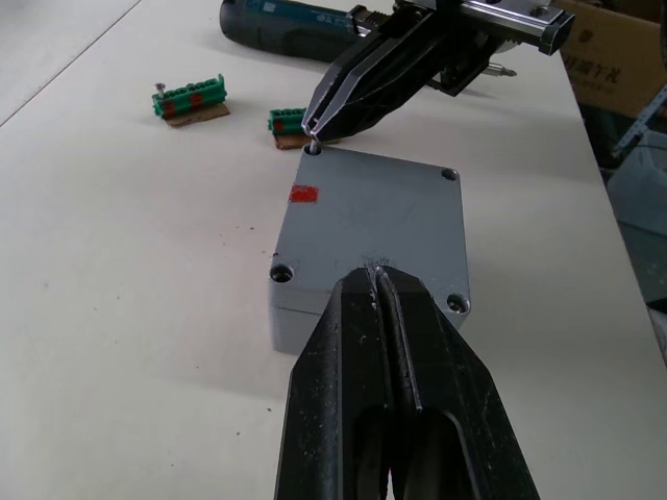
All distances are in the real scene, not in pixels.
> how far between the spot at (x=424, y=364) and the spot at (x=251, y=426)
4.9 inches
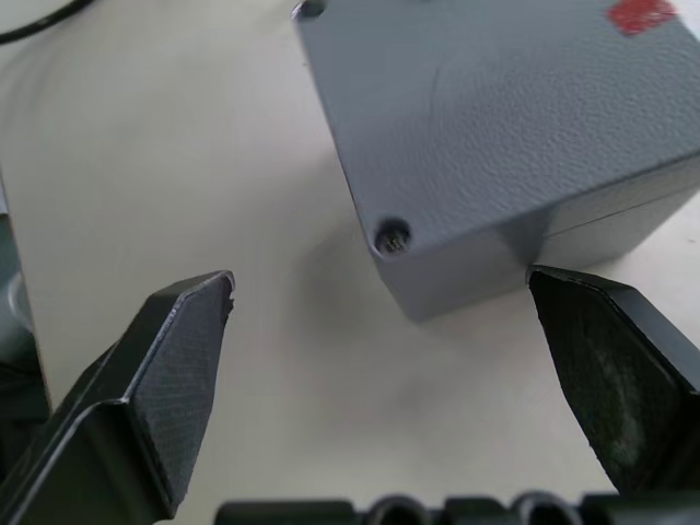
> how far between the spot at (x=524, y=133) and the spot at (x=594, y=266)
2.3 inches
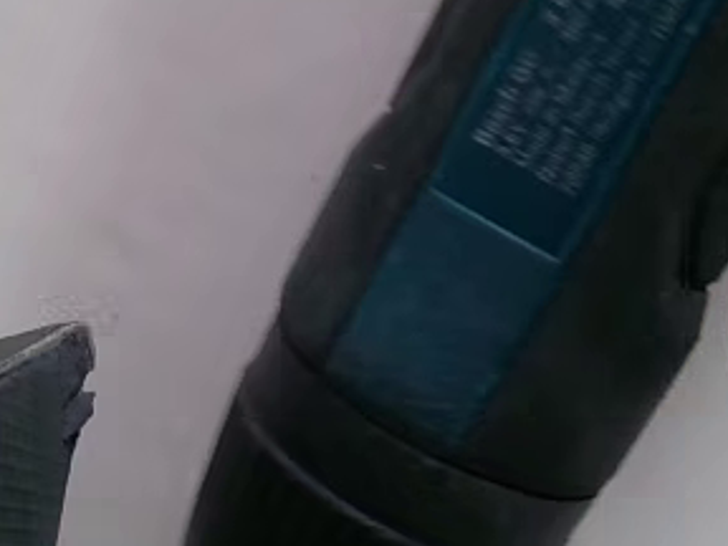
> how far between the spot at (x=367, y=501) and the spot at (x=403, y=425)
0.3 inches
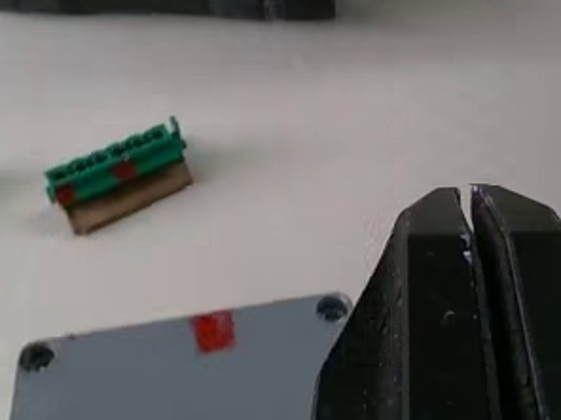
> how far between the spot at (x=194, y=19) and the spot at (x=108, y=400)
8.2 inches
